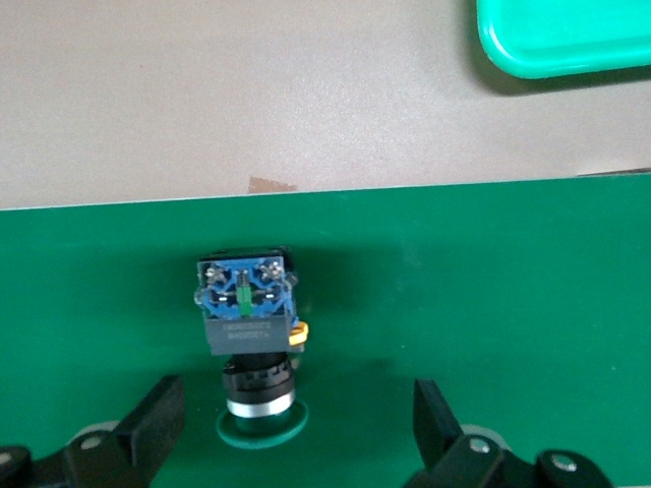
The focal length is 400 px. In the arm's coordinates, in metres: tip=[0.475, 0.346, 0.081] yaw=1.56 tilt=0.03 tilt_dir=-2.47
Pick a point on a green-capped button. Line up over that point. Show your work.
Green-capped button: at (246, 310)
Going straight down, the gripper lands at: (304, 373)
Gap right in the picture ~ -0.019 m
Gap up in the picture ~ 0.036 m
Picture right, in the arm's axes = (cos(yaw), sin(yaw)) = (cos(1.56), sin(1.56)) = (0.011, 1.000)
Picture up, in the arm's axes = (-sin(yaw), cos(yaw)) = (-1.000, 0.011)
Move = gap right * picture right + gap up * picture up = -0.019 * (0.011, 1.000) + 0.036 * (-1.000, 0.011) = (-0.036, -0.019) m
New position = tip + move = (0.475, 0.346) + (-0.036, -0.019) = (0.439, 0.327) m
Distance to move = sqrt((-0.036)**2 + (-0.019)**2) = 0.041 m
Lined up to begin with (within 0.02 m)? 0.041 >= 0.02, so no
